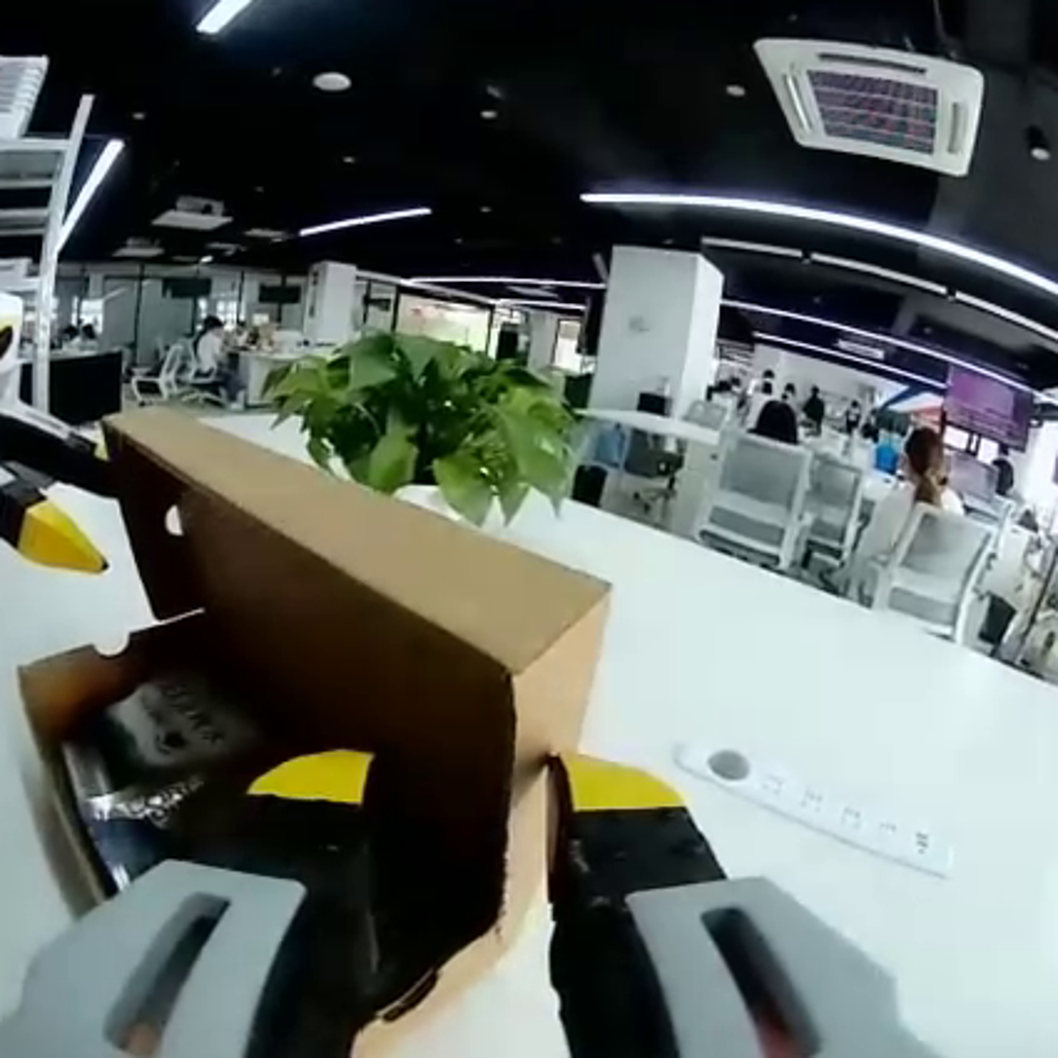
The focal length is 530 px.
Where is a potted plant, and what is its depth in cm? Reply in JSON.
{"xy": [429, 426], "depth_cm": 57.7}
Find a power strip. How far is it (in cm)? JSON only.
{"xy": [815, 807], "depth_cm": 31.1}
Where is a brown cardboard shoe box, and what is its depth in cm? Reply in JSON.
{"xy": [56, 700], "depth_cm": 25.6}
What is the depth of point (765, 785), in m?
0.344
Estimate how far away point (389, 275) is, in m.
5.775
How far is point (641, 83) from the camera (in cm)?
201.5
